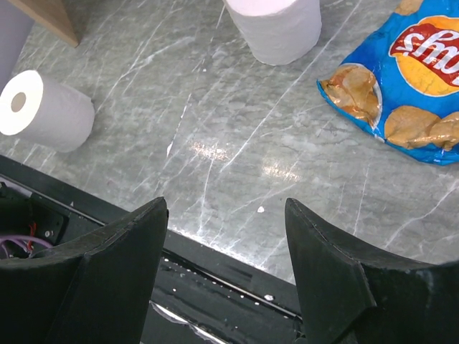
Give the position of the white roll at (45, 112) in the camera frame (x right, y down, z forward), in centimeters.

-29.7, -9.1, 43.7

